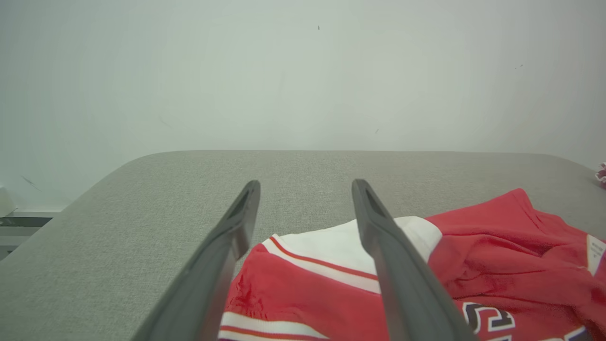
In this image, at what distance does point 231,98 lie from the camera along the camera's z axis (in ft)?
1.954

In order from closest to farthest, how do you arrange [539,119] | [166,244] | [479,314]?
[479,314]
[166,244]
[539,119]

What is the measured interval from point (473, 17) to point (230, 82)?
63.2cm

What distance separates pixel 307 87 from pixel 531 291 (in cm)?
56.8

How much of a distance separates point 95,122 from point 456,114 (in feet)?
3.326

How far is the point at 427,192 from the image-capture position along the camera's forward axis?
1.120ft

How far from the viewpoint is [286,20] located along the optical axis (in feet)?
1.727

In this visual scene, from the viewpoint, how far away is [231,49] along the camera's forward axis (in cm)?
54.5

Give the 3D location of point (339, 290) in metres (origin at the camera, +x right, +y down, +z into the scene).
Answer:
(0.025, 0.076, 0.158)

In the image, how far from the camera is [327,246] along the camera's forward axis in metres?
0.202

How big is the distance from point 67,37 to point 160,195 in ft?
1.774

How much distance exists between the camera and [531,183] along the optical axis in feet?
1.253

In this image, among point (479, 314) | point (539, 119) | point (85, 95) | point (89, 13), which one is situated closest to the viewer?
point (479, 314)

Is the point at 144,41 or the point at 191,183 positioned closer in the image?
the point at 191,183

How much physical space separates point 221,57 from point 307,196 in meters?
0.449

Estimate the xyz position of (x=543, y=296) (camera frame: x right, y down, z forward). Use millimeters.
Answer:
(181, 87, 161)

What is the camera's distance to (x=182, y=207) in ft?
0.998

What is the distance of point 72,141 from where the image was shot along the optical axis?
61.3 centimetres

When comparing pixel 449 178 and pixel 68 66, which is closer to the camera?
pixel 449 178

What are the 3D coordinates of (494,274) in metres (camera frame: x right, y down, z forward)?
(0.157, 0.078, 0.182)

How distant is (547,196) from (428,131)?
1.209ft

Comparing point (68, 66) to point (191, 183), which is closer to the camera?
point (191, 183)

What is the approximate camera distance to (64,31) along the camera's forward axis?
19.54 inches
